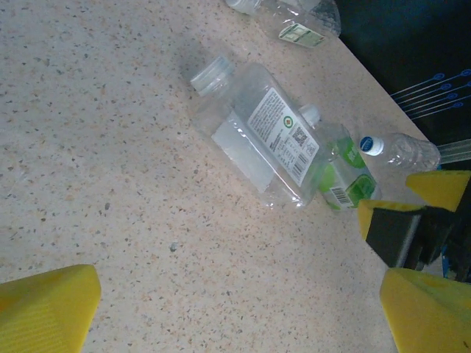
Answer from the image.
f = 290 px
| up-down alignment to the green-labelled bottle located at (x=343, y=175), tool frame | down: 3 inches |
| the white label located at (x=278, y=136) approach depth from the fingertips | 8 inches |
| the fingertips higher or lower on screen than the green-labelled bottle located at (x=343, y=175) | lower |
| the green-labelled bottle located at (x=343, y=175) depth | 13 inches |
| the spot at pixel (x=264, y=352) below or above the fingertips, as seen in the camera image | below |
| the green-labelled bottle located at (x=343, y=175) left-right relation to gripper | right |
